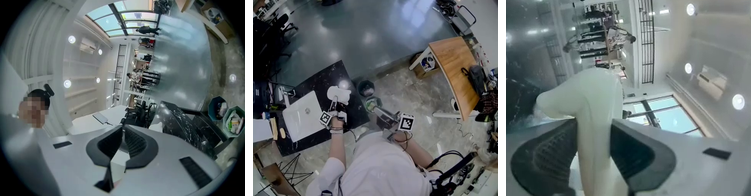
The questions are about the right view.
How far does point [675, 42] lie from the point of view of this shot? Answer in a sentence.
In camera coordinates, point [675, 42] has a depth of 6.17 metres.
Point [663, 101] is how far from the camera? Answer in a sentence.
The range from the camera to point [663, 101] is 6.76 metres.
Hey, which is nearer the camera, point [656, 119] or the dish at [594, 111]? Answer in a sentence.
Of the two, point [656, 119] and the dish at [594, 111], the one nearest the camera is the dish at [594, 111].
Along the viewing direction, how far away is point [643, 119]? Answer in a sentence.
Along the camera's viewing axis, point [643, 119] is 6.06 metres out.
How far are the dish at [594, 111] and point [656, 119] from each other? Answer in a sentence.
Point [656, 119] lies at a distance from the dish at [594, 111] of about 6.20 metres.
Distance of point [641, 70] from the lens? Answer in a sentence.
Measured from the camera, point [641, 70] is 6.92 metres away.
